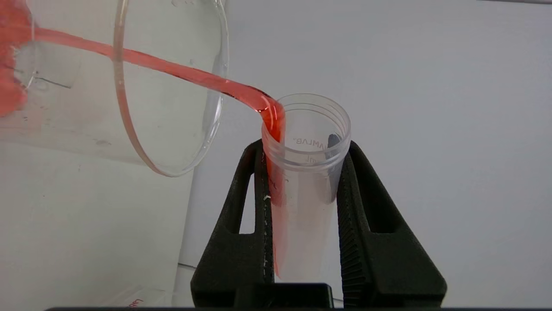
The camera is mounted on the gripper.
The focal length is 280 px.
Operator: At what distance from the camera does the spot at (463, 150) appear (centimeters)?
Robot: It's about 33.8 centimeters away.
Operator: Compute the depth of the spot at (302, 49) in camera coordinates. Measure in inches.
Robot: Roughly 14.6 inches.
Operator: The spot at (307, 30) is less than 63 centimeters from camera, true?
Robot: Yes
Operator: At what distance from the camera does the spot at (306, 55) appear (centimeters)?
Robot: About 37.1 centimeters.
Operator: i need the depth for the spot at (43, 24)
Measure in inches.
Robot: Roughly 5.9 inches.
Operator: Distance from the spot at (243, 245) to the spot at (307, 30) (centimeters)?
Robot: Roughly 34.0 centimeters in a straight line.
